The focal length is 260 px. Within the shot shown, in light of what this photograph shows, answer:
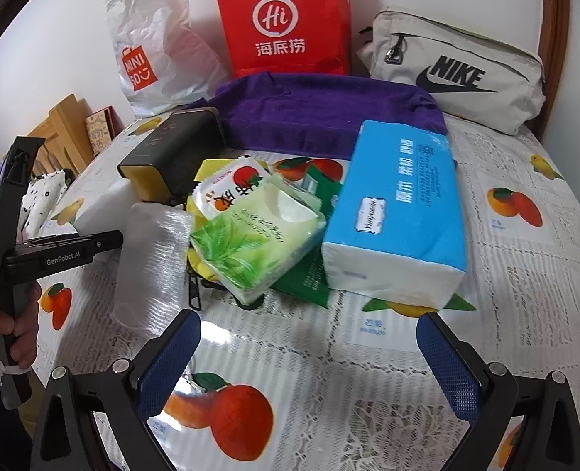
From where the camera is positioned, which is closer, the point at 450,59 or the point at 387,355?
the point at 387,355

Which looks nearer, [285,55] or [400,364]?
[400,364]

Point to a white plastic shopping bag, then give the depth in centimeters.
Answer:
[154,48], 32.9 centimeters

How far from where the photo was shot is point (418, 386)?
127 mm

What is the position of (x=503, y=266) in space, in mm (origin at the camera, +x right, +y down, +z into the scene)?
(187, 27, 166)

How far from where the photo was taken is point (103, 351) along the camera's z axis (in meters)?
0.164

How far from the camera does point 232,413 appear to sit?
0.437 ft

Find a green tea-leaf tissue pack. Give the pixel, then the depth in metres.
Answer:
(258,247), 0.152 metres

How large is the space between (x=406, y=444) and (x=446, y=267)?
113mm

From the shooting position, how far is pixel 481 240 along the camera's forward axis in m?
0.185

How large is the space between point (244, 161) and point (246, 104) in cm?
26.4

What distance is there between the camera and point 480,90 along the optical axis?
27.8 cm

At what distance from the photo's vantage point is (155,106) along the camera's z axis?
1.493ft

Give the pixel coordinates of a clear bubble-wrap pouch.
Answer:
[150, 256]

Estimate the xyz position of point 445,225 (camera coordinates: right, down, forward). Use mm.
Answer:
(94, -6, 134)

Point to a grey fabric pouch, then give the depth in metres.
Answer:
[457,69], 0.280 metres

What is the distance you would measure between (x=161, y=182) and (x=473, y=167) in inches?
14.06

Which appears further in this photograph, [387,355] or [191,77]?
[191,77]

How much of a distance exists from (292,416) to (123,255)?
0.183 meters

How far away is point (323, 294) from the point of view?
6.97 inches

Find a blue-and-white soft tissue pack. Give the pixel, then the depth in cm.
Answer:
(399, 210), 14.4 cm

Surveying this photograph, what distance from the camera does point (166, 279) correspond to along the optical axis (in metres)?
0.171

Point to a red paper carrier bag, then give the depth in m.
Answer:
(282, 19), 0.329 m
